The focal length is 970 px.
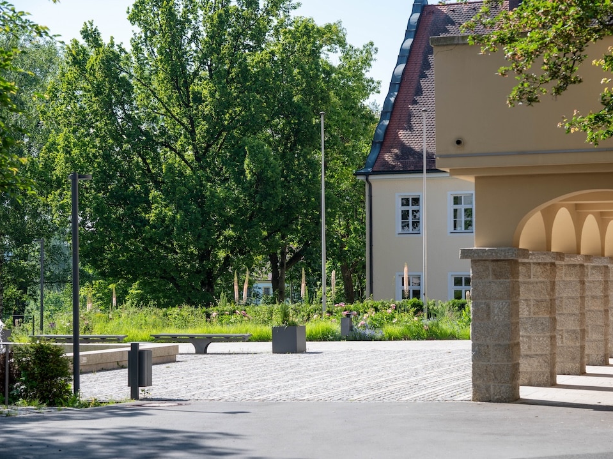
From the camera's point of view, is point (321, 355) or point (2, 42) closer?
point (321, 355)

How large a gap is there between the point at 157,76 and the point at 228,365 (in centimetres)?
2602

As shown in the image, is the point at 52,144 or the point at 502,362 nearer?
the point at 502,362

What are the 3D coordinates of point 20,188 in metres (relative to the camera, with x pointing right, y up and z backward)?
(-3.61, 0.52, -12.32)

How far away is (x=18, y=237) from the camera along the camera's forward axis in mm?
49189

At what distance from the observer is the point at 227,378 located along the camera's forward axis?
19.3m

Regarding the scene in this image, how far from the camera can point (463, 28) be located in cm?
1259

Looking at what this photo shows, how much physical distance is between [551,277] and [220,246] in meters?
29.4

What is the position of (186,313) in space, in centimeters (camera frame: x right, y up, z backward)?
(-453, -316, -3676)

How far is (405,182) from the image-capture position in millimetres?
43533

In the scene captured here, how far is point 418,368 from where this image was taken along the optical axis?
20.7 meters

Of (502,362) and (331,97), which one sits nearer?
(502,362)

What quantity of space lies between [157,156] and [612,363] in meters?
28.8

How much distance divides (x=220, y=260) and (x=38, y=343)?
30776 millimetres

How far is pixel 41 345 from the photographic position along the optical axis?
15.7m

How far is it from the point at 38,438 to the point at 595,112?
29.2 feet

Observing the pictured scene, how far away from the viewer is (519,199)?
1482 cm

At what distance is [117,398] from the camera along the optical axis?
637 inches

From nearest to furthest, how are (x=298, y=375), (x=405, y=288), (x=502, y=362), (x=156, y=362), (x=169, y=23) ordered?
(x=502, y=362) < (x=298, y=375) < (x=156, y=362) < (x=405, y=288) < (x=169, y=23)

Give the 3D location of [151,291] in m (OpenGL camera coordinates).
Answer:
(-7.25, -2.89, -45.49)

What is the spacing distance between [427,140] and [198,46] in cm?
1180

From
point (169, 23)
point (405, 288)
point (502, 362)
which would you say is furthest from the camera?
point (169, 23)

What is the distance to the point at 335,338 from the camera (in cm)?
3327
